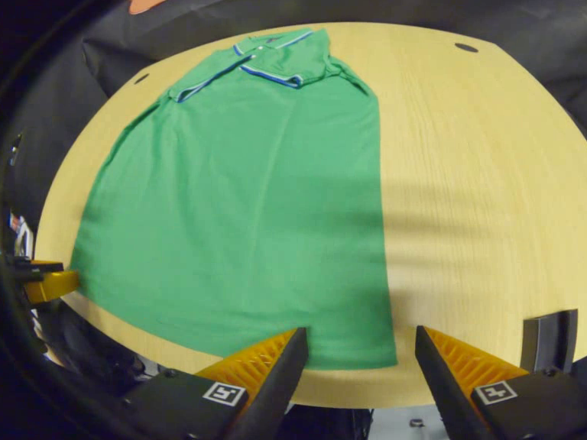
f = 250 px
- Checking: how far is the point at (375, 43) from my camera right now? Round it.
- approximately 13 inches
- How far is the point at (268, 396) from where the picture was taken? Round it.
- approximately 3 inches
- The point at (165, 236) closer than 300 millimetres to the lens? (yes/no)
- yes
